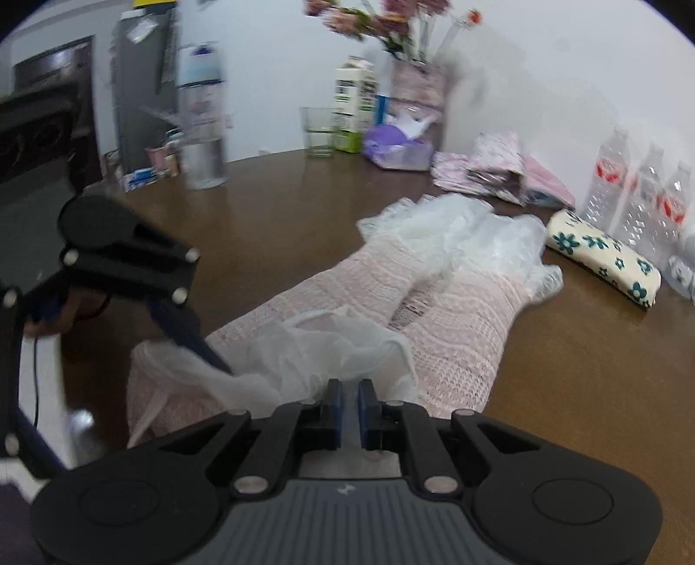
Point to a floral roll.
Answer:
(604, 257)

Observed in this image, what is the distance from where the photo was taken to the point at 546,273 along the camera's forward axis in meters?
0.27

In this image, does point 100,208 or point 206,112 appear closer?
point 100,208

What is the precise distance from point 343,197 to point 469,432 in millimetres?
403

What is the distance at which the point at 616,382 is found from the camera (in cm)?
19.3

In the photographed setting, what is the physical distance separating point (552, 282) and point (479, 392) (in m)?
0.18

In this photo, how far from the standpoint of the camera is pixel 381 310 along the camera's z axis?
0.21 m

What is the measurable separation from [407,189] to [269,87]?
1149 mm

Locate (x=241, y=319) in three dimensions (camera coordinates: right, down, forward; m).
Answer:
(-0.071, 0.004, 0.208)

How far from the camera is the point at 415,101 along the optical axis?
0.61 m

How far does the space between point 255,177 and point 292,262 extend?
0.968 feet

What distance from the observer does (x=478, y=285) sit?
242 mm

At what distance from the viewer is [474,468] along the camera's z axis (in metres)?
0.07

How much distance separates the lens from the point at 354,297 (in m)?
0.22

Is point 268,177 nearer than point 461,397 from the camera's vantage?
No

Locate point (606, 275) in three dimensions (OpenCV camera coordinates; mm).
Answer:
(326, -49, 309)

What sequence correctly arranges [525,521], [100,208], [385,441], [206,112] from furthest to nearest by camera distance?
[206,112], [100,208], [385,441], [525,521]

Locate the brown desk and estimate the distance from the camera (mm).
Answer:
[587,370], 204 mm

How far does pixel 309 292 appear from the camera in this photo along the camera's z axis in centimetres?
23.4

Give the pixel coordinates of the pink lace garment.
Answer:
(439, 304)
